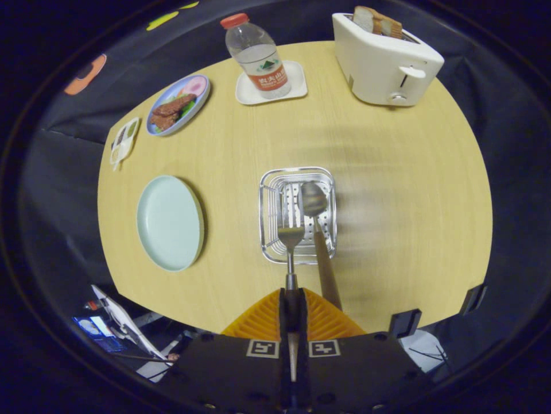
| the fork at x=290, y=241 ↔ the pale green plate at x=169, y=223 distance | 11.6 inches |
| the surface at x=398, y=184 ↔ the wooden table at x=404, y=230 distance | 3.2 inches |
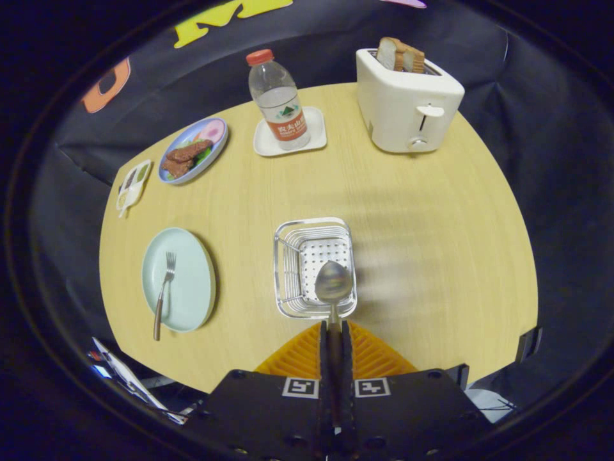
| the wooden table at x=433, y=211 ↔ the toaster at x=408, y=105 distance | 7.2 inches |
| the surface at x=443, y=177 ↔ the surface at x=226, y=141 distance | 18.0 inches |
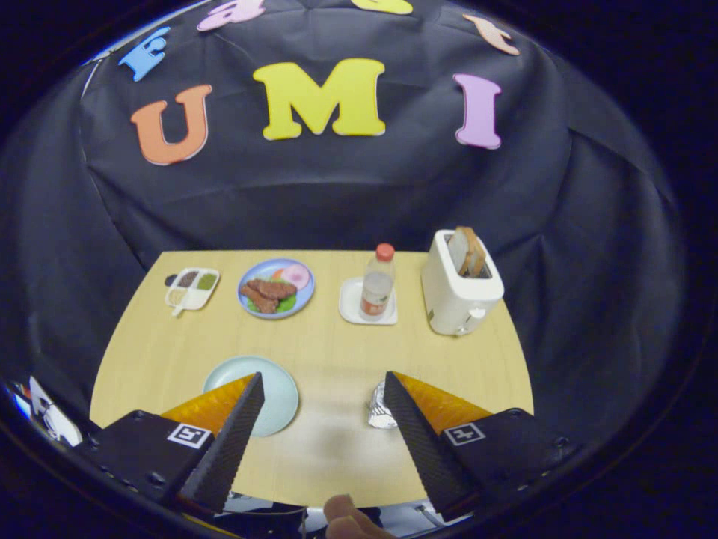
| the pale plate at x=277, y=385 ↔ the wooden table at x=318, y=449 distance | 6.8 inches |
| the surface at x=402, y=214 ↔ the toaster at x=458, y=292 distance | 17.4 inches |
